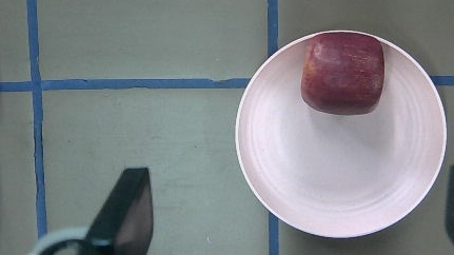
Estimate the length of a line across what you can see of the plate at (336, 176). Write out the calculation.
Real size ~ 19.4 cm
Edges: (236, 134), (445, 138)
Size in pixels = sqrt((445 - 236)**2 + (138 - 134)**2) = 209 px
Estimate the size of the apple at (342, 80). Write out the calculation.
Real size ~ 7.0 cm
Edges: (342, 32), (342, 114)
Size in pixels = 114 - 32 = 82 px
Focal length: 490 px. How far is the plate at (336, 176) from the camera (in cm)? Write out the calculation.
Depth = focal length * real size / size in pixels = 490 * 19.4 / 209 = 45.5 cm
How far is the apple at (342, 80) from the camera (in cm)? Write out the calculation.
Depth = focal length * real size / size in pixels = 490 * 7.0 / 82 = 41.8 cm
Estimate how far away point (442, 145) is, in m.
0.455
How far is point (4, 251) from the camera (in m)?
0.507
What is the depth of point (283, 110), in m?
0.478
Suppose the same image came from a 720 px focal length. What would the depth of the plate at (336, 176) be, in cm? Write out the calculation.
Depth = focal length * real size / size in pixels = 720 * 19.4 / 209 = 66.8 cm
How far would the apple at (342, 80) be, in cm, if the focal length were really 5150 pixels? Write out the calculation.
Depth = focal length * real size / size in pixels = 5150 * 7.0 / 82 = 439.6 cm
